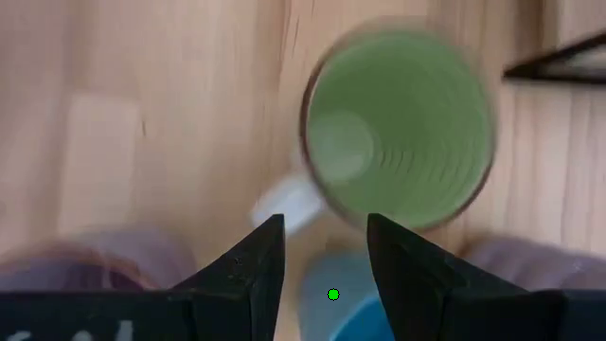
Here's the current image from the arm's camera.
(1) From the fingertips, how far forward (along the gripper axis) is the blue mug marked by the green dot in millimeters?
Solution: 34 mm
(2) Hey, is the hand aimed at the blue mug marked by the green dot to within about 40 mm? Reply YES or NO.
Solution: NO
